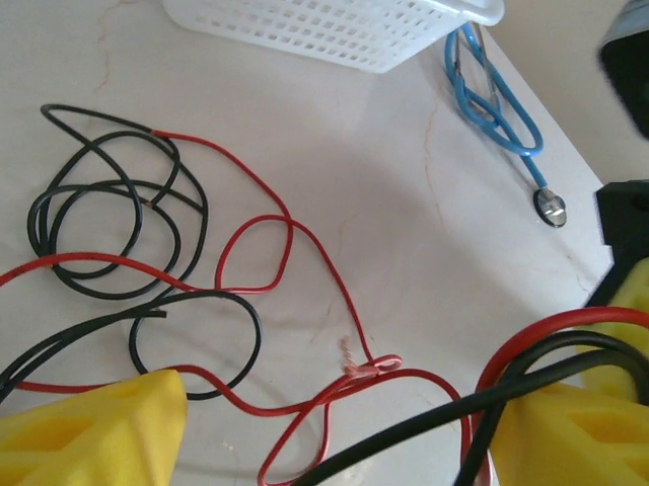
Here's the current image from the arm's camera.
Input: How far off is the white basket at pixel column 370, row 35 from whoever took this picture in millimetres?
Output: About 297 millimetres
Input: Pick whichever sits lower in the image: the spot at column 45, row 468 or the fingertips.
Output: The spot at column 45, row 468
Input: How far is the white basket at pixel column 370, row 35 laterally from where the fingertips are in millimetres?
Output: 31 millimetres right
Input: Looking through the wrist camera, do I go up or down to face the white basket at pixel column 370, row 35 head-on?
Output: Up
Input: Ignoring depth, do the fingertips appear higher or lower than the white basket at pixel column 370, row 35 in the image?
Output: Lower
